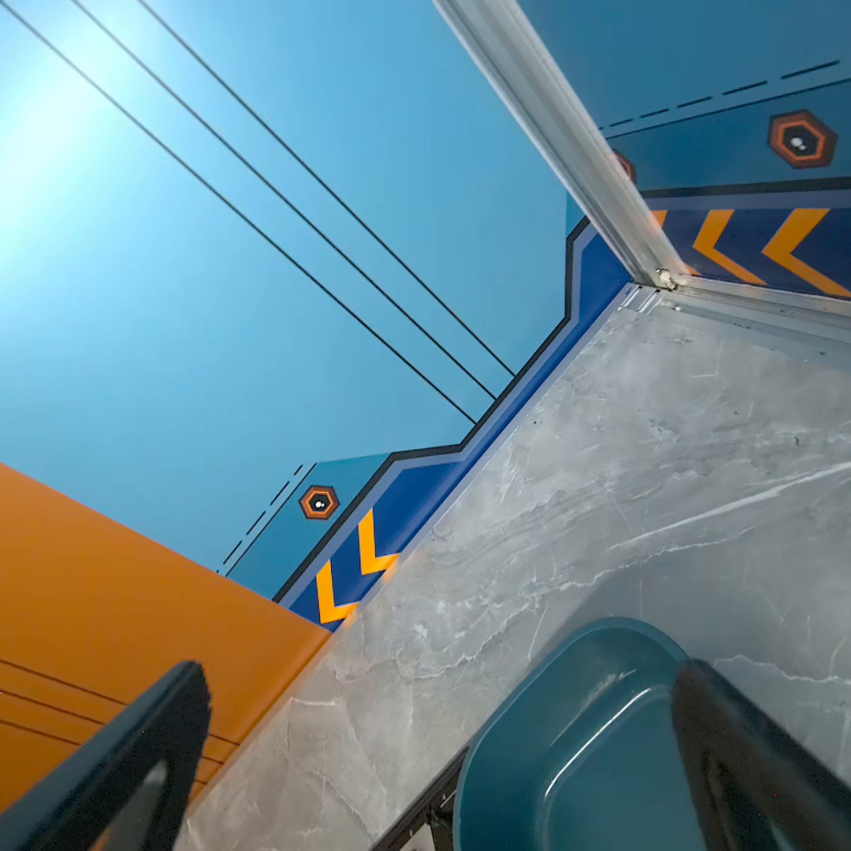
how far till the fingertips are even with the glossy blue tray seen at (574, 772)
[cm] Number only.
10.8

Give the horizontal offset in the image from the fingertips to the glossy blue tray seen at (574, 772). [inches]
3.4 to the right

